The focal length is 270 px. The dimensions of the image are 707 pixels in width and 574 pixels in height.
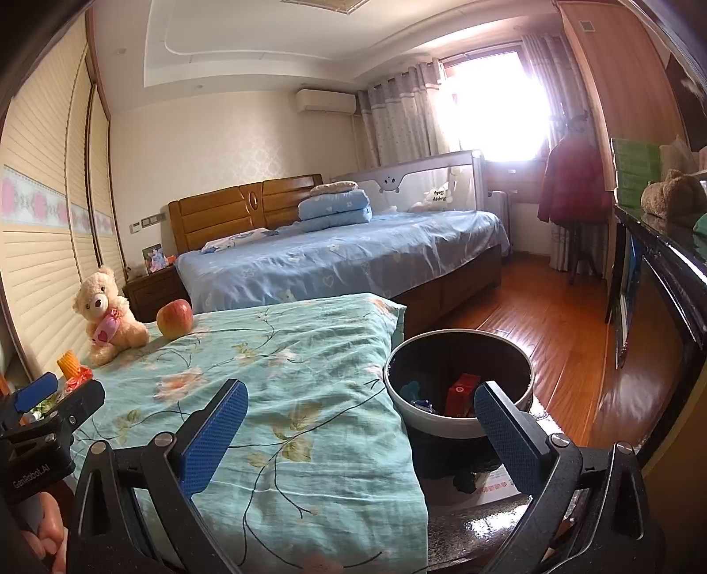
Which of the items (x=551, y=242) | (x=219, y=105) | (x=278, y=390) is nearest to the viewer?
(x=278, y=390)

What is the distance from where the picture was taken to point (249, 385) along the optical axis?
326 millimetres

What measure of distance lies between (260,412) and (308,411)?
5.7cm

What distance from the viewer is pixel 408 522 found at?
0.472 feet

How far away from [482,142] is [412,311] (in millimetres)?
2200

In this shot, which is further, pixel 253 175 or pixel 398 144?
pixel 398 144

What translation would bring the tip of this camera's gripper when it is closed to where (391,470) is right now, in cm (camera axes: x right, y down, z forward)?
(2.5, 10.0, 6.3)

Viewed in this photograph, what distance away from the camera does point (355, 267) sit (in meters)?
0.899

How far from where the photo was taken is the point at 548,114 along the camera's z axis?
1.434 meters

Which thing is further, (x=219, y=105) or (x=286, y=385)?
(x=219, y=105)

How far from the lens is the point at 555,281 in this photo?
1.674 meters

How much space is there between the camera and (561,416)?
0.649 m

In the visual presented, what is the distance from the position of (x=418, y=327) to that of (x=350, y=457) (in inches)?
41.73

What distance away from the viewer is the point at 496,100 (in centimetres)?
185.2

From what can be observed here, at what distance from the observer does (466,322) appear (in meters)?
1.368

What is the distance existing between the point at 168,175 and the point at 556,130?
3525 millimetres

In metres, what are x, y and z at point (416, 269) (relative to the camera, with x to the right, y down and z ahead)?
(0.234, -0.138, 1.088)

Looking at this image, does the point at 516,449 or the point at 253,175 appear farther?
the point at 253,175

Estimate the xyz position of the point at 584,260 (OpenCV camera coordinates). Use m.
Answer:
(1.870, -0.359, 1.672)

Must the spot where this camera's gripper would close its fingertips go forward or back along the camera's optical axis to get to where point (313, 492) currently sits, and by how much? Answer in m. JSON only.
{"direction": "forward", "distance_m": 0.044}

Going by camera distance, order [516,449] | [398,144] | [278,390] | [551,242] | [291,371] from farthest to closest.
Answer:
[398,144]
[551,242]
[291,371]
[278,390]
[516,449]

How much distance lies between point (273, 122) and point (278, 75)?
59.3 centimetres

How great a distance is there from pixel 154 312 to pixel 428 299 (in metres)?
2.153

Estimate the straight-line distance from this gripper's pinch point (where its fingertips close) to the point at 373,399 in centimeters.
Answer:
15.8

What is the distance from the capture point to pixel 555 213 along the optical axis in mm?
1616

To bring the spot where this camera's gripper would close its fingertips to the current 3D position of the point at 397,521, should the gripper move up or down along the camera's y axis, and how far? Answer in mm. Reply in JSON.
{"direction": "down", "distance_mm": 118}

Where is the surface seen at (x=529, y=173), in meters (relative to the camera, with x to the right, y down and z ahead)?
(1.546, -1.185, 1.920)
